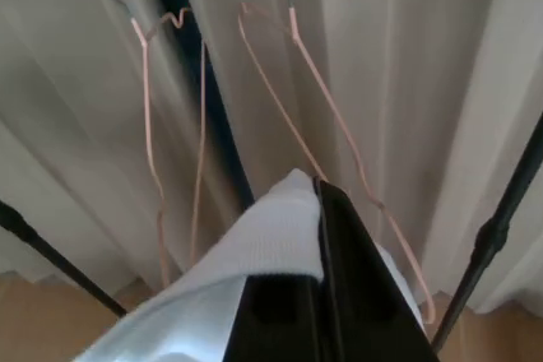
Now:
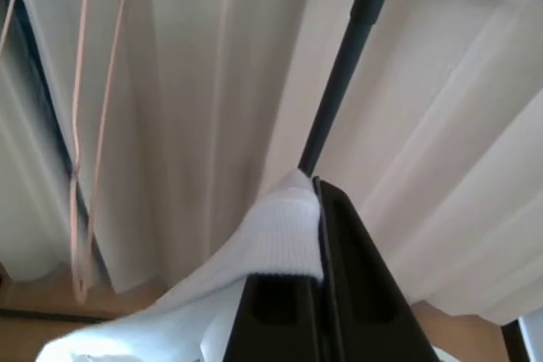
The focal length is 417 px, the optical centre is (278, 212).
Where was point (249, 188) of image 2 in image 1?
[425, 198]
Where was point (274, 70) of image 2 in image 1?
[452, 70]
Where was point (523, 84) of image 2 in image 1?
out of view
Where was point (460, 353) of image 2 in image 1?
out of view
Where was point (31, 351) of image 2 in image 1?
out of view
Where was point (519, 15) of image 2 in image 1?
out of view
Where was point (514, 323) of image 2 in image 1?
out of view
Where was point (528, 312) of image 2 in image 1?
out of view
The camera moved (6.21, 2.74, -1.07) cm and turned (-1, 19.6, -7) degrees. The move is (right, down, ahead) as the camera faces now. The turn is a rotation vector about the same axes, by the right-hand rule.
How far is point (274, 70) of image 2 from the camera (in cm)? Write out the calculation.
In image 1: (452, 70)
Lens distortion: small
Corrected for the turn = (452, 70) rotated by (1, -19.6, 7) degrees = (316, 86)
Shift in x = 316 - 274 = 42 px
Pixels from centre = 316 - 278 = 38 px
Depth = (focal length × move right - pixels from centre × move ahead) / shift = (417 × 6.21 - 38 × (-1.07)) / 42 = (2589.57 - (-40.66)) / 42 = 2630.23 / 42 = 62.6 cm
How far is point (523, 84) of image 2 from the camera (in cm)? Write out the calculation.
In image 1: out of view, so can't triangulate
Depth ≈ 62.0 cm
